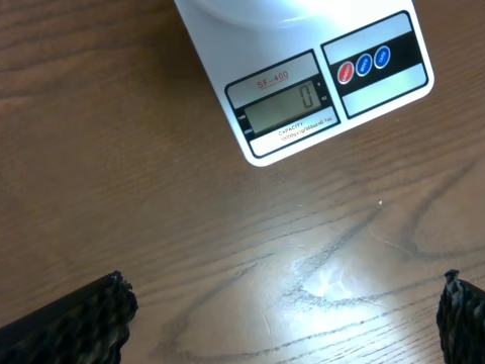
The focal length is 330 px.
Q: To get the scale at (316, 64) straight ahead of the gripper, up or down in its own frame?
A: Up.
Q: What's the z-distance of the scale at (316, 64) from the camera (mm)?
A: 228 mm.
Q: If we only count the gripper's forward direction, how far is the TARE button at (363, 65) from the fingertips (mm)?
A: 175 mm.
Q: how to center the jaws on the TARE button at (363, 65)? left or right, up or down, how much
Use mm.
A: 53 mm right, 44 mm up.
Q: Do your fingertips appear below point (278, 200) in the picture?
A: Yes.
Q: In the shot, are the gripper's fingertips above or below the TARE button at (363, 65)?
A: Below.
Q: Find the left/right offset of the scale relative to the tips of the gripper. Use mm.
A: 20 mm right.
